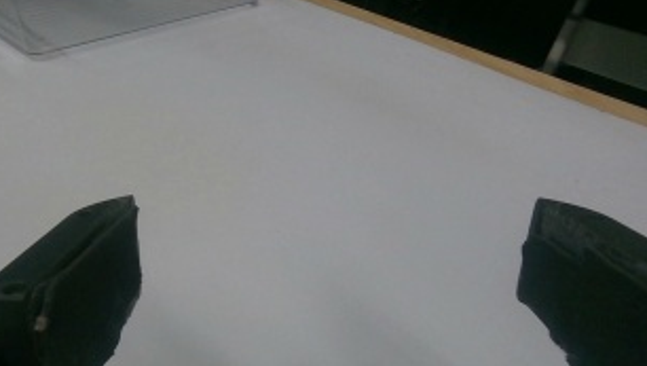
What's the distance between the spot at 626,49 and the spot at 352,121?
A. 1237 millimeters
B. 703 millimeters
A
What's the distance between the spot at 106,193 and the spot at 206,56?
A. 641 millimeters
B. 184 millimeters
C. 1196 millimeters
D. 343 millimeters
B
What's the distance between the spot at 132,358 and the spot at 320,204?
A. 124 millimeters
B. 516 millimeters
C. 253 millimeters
A
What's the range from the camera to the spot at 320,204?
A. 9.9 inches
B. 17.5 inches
A
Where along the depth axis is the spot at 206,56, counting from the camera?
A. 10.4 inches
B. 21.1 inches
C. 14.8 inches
C
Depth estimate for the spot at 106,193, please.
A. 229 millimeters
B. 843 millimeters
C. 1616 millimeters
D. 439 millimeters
A
